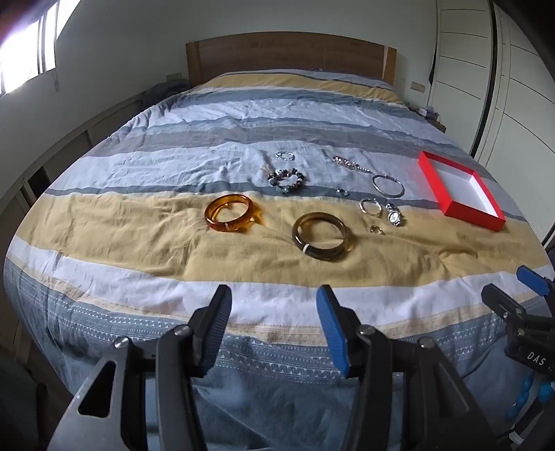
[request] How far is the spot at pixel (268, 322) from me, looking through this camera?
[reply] approximately 19.7 cm
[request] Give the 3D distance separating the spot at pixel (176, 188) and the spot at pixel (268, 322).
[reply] approximately 29.8 cm
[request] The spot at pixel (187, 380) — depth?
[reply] approximately 5.2 cm
